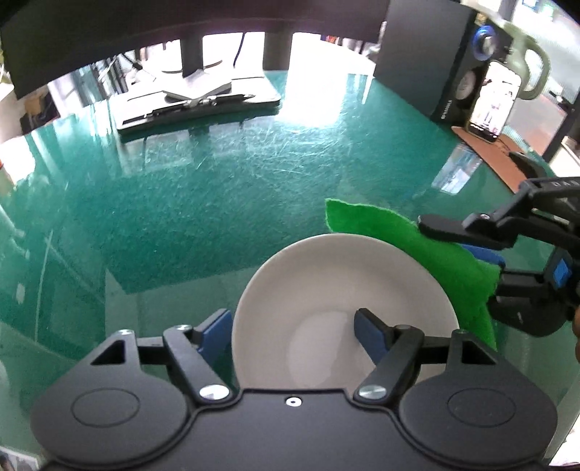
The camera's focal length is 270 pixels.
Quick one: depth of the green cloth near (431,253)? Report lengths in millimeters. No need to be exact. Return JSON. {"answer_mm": 135}
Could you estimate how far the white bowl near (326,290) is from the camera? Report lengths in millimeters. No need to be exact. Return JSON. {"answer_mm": 142}
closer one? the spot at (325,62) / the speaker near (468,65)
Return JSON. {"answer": "speaker near (468,65)"}
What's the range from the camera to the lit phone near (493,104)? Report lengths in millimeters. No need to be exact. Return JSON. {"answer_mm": 335}
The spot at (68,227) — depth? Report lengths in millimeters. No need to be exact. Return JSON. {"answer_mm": 185}
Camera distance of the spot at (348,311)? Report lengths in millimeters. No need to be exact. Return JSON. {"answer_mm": 143}
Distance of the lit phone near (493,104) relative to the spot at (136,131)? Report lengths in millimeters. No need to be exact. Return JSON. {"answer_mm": 574}
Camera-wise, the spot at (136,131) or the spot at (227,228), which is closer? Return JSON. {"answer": "spot at (227,228)"}
